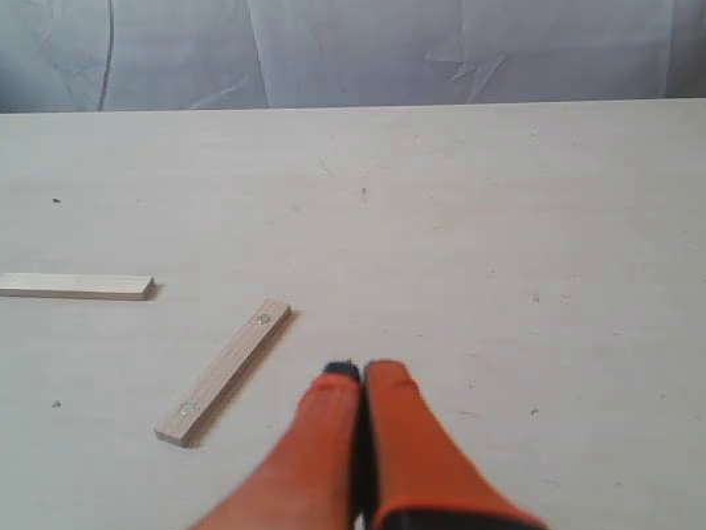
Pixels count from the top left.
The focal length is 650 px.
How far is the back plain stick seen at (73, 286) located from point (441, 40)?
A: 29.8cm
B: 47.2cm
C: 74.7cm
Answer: B
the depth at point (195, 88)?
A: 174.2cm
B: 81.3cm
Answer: B
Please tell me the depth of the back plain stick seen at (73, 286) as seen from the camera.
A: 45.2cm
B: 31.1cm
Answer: A
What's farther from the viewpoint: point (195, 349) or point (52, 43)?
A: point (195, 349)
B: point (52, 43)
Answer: B
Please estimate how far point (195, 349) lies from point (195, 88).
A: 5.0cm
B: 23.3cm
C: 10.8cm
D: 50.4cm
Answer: D
